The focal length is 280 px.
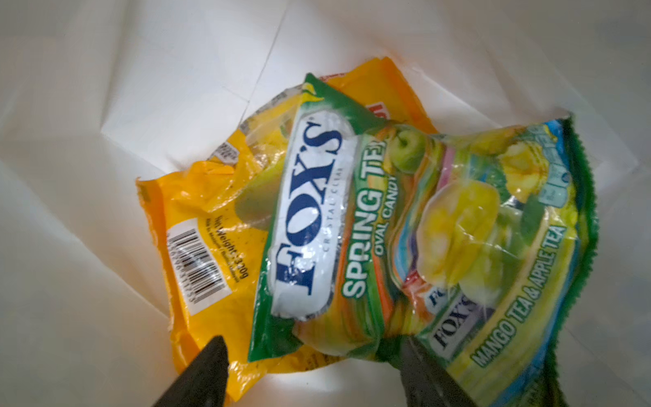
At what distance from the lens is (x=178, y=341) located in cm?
14.3

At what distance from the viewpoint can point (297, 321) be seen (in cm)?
12.2

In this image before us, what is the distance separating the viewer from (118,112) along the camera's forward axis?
0.550 ft

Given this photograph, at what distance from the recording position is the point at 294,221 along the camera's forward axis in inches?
4.66

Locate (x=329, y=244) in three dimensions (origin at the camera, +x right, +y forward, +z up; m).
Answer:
(0.001, 0.119, -0.016)

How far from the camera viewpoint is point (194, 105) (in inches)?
6.82

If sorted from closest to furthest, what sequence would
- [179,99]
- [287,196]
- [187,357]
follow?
[287,196] → [187,357] → [179,99]

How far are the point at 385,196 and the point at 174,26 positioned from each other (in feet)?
0.50

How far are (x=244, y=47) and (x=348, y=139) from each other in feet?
0.30

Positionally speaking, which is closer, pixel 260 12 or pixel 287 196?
pixel 287 196

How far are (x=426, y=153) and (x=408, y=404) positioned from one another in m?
0.09

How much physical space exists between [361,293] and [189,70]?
0.521 ft

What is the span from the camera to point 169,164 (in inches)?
6.84

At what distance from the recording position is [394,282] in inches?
4.80

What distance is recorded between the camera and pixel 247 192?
153 mm

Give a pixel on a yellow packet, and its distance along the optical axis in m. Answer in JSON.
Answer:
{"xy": [201, 208], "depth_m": 0.154}

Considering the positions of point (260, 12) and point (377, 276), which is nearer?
point (377, 276)

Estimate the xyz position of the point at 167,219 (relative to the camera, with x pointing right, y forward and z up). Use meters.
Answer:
(-0.089, 0.152, -0.008)
